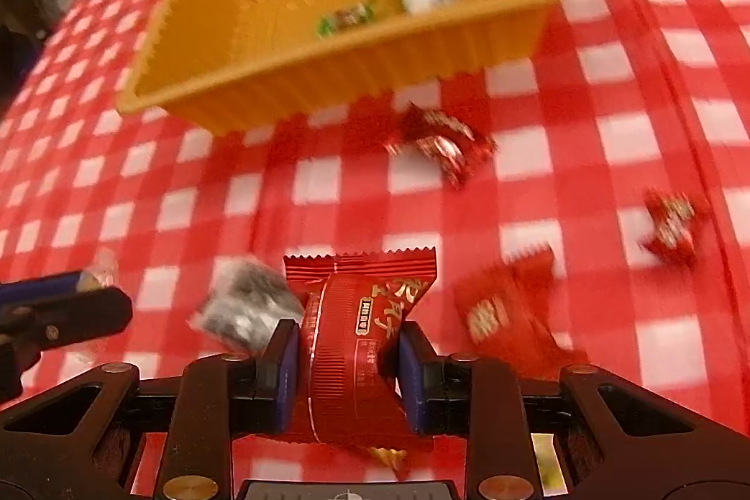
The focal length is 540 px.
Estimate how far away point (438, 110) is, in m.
0.30
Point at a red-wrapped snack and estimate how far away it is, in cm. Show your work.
Location: (434, 134)
Edges: (398, 122), (479, 164)
Span in the image = √((479 − 398)² + (164 − 122)²) = 91 px
True span ≈ 4.9 cm
Distance from the camera = focal length × true span ÷ span in the image = 540 × 4.9 ÷ 91 = 29.1 cm
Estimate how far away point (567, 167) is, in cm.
24.9
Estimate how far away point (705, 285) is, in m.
0.19
